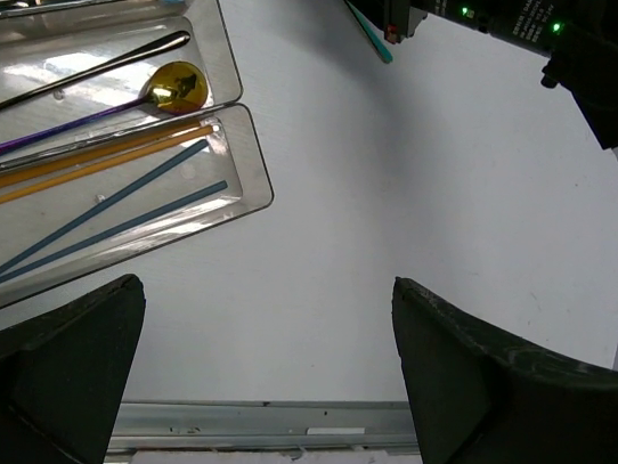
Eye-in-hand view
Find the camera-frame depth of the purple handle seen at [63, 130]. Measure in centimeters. 30.9 centimeters.
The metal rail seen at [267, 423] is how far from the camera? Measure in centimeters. 42.9 centimeters.
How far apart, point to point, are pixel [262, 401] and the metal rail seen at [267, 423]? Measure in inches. 1.0 inches.
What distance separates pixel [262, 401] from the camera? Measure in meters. 0.420 meters.
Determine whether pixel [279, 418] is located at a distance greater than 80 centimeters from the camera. No.
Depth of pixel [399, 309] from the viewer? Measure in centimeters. 13.9 centimeters.
